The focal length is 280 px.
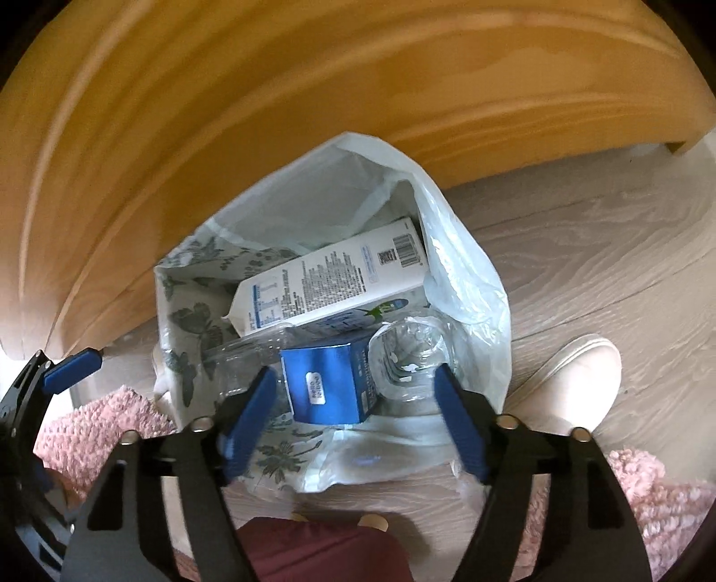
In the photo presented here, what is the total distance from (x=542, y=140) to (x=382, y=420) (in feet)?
0.916

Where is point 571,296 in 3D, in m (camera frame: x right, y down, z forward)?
(0.273, -0.001, 0.271)

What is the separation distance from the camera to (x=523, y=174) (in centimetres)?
29.3

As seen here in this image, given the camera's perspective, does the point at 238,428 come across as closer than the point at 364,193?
Yes

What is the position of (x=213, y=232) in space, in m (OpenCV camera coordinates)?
(-0.112, -0.051, 0.194)

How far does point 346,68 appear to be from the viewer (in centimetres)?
9.6

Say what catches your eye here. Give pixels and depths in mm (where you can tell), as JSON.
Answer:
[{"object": "dark red garment", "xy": [322, 555]}, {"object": "white carton", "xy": [331, 282], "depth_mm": 259}, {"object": "light slipper", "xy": [573, 381], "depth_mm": 223}, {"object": "small blue box", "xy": [325, 383], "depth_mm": 190}, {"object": "wooden panel", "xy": [313, 90], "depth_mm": 105}, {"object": "lined trash bin", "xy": [179, 314], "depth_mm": 230}]

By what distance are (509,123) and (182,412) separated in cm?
37.2

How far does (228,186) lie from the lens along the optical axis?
160mm

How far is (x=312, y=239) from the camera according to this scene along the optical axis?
249 millimetres

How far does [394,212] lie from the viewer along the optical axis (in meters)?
0.233

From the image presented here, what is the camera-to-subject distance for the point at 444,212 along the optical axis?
125 mm

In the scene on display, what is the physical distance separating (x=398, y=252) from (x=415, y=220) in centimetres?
3.7

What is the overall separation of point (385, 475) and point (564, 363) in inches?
9.71

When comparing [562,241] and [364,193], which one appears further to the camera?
[562,241]

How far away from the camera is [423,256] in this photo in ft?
0.793

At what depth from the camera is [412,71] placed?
0.103m

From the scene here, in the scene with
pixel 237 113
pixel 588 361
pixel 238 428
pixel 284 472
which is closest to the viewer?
pixel 238 428
